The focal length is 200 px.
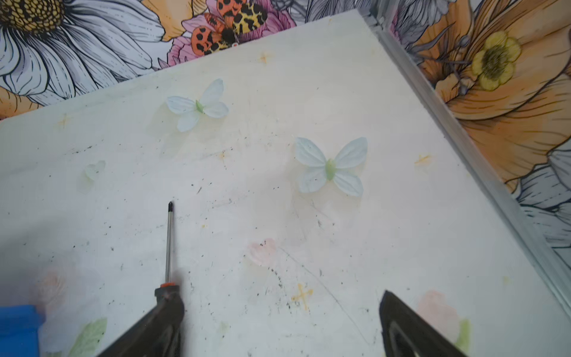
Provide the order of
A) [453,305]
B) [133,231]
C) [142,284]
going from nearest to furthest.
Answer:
1. [453,305]
2. [142,284]
3. [133,231]

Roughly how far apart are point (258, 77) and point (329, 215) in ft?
0.822

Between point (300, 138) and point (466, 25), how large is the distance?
274 mm

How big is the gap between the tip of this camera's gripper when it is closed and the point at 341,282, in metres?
0.159

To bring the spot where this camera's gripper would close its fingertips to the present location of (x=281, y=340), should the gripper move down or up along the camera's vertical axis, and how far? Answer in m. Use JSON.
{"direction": "down", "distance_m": 0.104}

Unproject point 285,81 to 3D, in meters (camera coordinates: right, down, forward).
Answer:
(0.009, -0.164, 0.336)

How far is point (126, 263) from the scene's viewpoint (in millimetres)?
258

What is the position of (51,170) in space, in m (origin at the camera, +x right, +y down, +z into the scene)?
(-0.367, -0.024, 0.321)

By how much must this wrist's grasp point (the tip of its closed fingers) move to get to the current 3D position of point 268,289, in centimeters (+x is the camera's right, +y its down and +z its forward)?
(-1.3, 6.1, 13.8)

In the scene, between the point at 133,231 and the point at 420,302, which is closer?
the point at 420,302

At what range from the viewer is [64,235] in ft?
0.920

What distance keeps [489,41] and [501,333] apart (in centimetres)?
32.3

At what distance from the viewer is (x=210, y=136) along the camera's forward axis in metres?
0.313

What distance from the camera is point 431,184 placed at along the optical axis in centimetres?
25.4

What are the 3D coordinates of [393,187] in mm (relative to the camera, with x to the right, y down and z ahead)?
(145, 2, 258)

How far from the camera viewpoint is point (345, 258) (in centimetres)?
23.5

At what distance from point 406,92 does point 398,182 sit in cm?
14.2

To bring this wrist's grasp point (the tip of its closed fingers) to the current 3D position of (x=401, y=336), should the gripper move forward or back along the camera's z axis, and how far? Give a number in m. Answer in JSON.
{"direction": "back", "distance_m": 0.018}

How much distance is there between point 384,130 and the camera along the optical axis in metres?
0.288

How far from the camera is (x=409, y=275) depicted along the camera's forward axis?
0.732 feet

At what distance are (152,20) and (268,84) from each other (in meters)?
0.214

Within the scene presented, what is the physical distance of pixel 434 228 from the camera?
0.777 ft

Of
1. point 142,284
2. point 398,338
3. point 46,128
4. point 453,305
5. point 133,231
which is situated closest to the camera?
point 398,338

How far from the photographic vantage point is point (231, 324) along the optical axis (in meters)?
0.224

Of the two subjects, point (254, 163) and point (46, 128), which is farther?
point (46, 128)

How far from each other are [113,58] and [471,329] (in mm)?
629

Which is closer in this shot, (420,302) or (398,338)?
(398,338)
